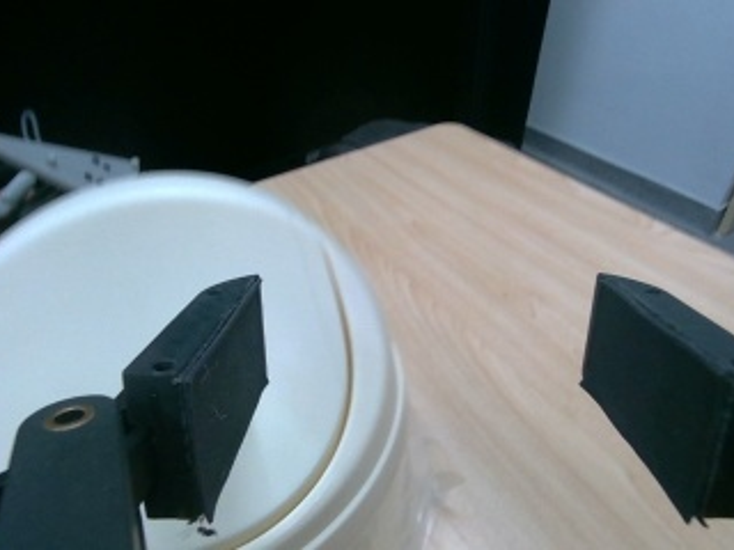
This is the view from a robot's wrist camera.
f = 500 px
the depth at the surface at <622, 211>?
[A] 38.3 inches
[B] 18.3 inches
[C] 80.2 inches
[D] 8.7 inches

B

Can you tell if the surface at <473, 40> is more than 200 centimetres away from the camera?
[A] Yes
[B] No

B

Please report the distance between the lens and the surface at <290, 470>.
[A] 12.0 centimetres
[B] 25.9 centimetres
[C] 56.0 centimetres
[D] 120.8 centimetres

A

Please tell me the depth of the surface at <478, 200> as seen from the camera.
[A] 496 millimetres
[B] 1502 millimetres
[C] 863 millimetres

A

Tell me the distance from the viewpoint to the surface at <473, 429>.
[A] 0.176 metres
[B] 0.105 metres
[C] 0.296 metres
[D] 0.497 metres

C

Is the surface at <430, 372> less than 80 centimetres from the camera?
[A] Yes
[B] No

A

